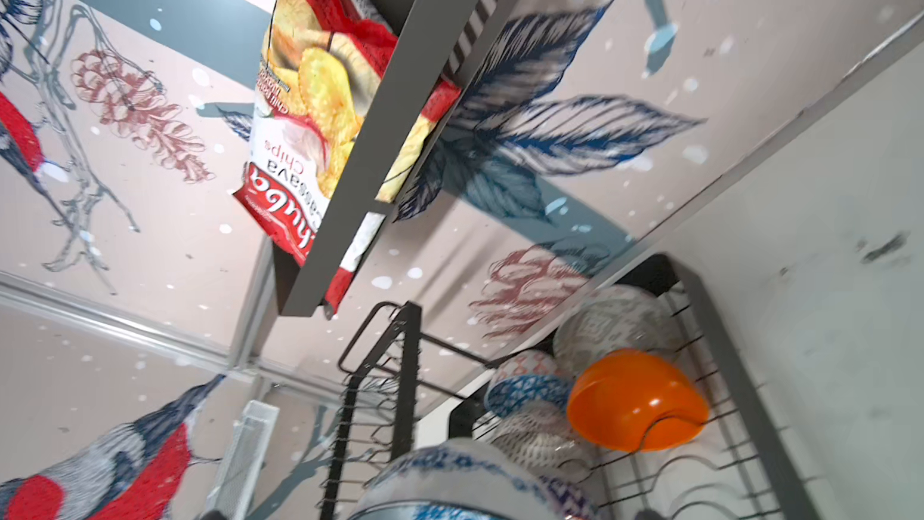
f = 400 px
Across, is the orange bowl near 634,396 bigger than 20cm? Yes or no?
No
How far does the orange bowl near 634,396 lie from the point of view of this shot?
37.4cm
